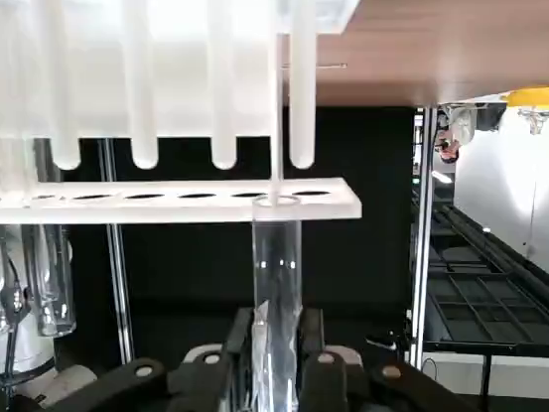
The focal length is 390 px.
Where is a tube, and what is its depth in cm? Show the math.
Position in the image: (276, 237)
Endpoints: (254, 315), (299, 315)
Apparent span = 299 - 254 = 45 px
Real span ≈ 1.6 cm
Distance from the camera = focal length · real span / apparent span = 390 · 1.6 / 45 = 13.9 cm
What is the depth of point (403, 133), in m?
1.332
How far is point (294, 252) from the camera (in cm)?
14.1
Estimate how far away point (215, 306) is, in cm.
149.0
